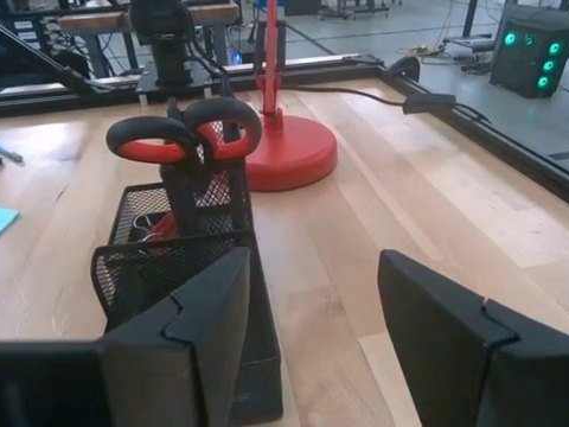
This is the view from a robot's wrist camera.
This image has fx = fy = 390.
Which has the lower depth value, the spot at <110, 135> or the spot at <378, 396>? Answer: spot at <110, 135>
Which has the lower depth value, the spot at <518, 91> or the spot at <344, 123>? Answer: spot at <344, 123>
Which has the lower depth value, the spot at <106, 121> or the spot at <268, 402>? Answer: spot at <268, 402>
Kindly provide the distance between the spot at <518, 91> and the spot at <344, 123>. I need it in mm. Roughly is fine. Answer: 2937
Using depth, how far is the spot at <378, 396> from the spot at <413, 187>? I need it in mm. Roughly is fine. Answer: 228
